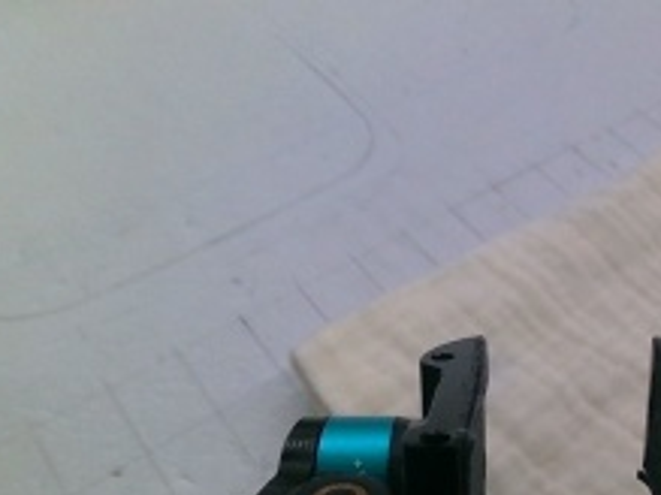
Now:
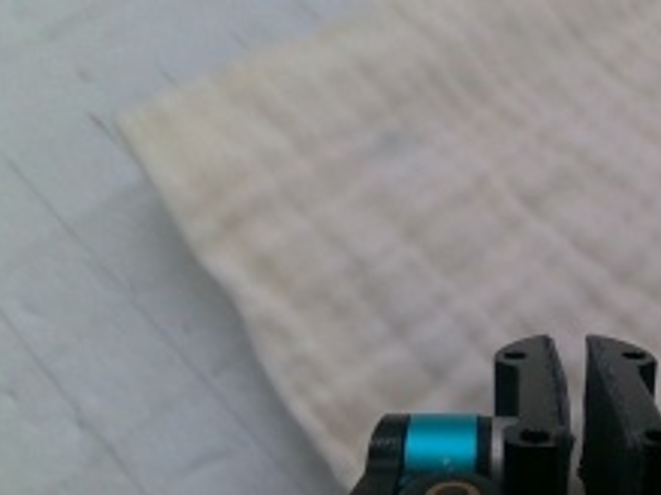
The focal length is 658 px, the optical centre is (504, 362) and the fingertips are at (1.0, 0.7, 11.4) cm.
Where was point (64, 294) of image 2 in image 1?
[212, 466]
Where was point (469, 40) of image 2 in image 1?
[538, 281]
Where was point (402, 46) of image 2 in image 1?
[491, 291]
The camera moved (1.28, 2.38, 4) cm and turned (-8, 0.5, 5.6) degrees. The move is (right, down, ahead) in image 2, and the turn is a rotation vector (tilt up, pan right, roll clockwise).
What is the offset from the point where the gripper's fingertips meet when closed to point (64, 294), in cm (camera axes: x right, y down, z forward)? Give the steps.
Match in image 1: (212, 466)
Lens distortion: small
Corrected for the turn = (212, 466) rotated by (8, -0.5, -5.6) degrees = (217, 401)
Shift in x = 217 − 64 = 153 px
Pixels from centre = 217 − 504 = -287 px
Depth = (focal length × move right − pixels from centre × move ahead) / shift = (658 × 1.28 − (-287) × 4) / 153 = (842.24 − (-1148)) / 153 = 1990.24 / 153 = 13.0 cm
Right of the camera = (x − centre x) × depth / focal length = (64 − 504) × 13.0 / 658 = -8.7 cm
Down from the camera = (y − centre y) × depth / focal length = (294 − 362) × 13.0 / 658 = -1.3 cm
From the fingertips = (right, down, depth) − fingertips = (-8.7, -1.3, 13.0) − (1.0, 0.7, 11.4) = (-9.7, -2.0, 1.6) cm
Between the fingers? no
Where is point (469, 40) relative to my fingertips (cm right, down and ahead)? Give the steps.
Match in image 1: (538, 281)
Lens distortion: small
Corrected for the turn = (538, 281) rotated by (8, -0.5, -5.6) degrees = (520, 183)
Shift in y = 183 − 40 = 143 px
Pixels from centre = 183 − 362 = -179 px
Depth = (focal length × move down − pixels from centre × move ahead) / shift = (658 × 2.38 − (-179) × 4) / 143 = (1566.04 − (-716)) / 143 = 2282.04 / 143 = 16.0 cm
Right of the camera = (x − centre x) × depth / focal length = (469 − 504) × 16.0 / 658 = -0.9 cm
Down from the camera = (y − centre y) × depth / focal length = (40 − 362) × 16.0 / 658 = -7.8 cm
From the fingertips = (right, down, depth) − fingertips = (-0.9, -7.8, 16.0) − (1.0, 0.7, 11.4) = (-1.9, -8.5, 4.6) cm
Between the fingers? no
